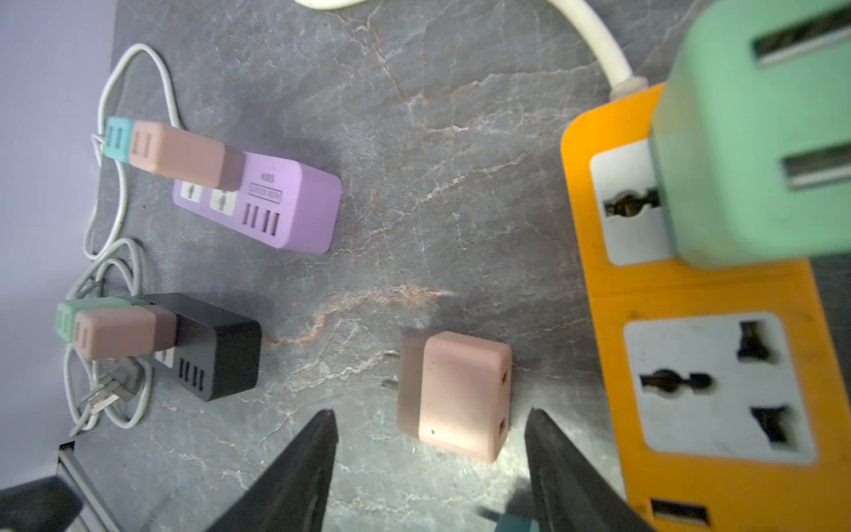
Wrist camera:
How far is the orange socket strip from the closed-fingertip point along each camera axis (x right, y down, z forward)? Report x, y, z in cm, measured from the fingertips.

(8.1, 0.6, -2.0)

